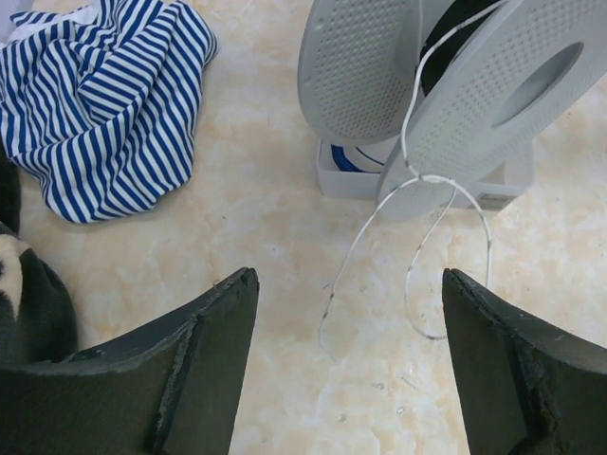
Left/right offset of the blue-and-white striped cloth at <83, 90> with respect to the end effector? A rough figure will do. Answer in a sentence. Relative to the jaws, the side-to-side position of the blue-and-white striped cloth at <83, 90> is 9 in to the left.
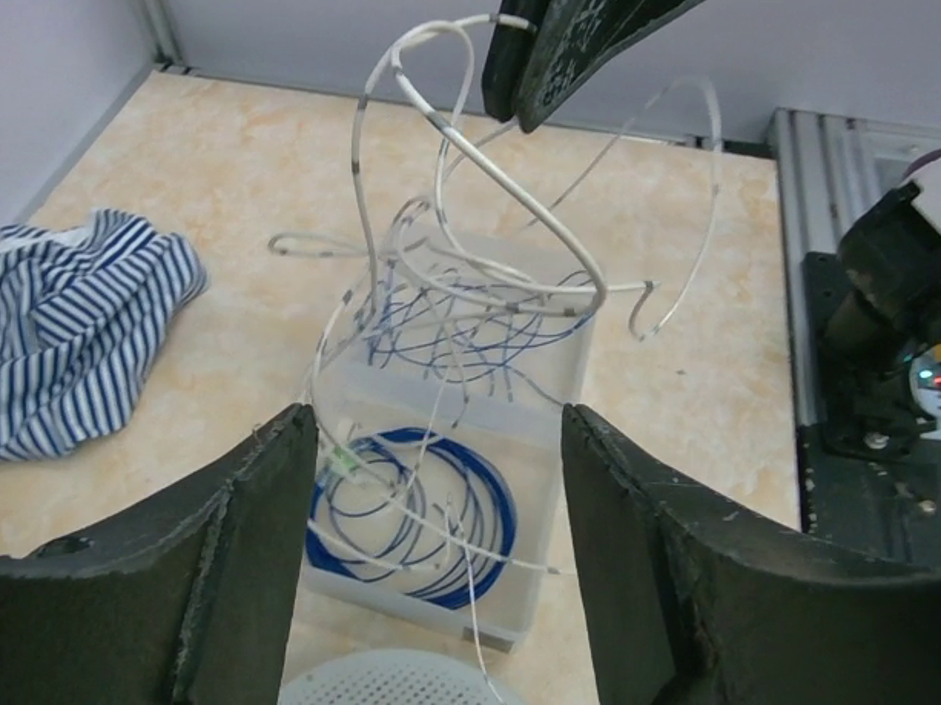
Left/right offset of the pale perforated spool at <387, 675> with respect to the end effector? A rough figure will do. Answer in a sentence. Relative to the jaws, the side-to-side position of the pale perforated spool at <387, 675> is 1 in to the left.
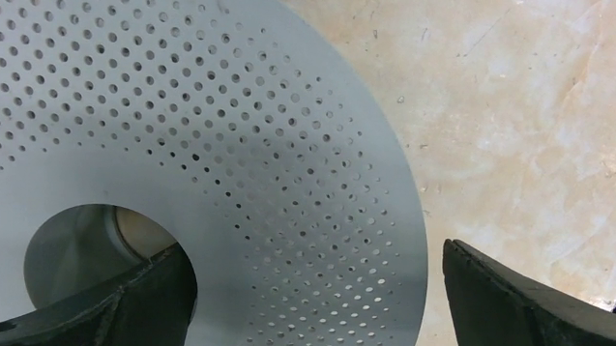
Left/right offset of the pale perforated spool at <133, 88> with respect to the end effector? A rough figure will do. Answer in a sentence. Relative to the jaws, the side-to-side position of the pale perforated spool at <133, 88> is 2 in to the left.
